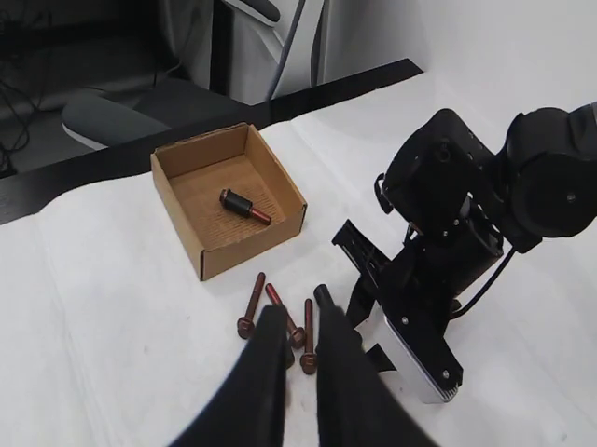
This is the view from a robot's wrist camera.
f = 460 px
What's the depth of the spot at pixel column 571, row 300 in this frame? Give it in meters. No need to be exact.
0.52 meters
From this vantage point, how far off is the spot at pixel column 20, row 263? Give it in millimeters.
454 millimeters
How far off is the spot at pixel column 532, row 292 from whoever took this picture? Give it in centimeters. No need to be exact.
52 centimeters
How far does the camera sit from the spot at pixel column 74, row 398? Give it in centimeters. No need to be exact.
37 centimeters
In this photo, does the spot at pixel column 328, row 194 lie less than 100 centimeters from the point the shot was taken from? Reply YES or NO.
YES
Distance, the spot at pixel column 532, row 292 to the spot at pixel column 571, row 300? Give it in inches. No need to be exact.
2 inches
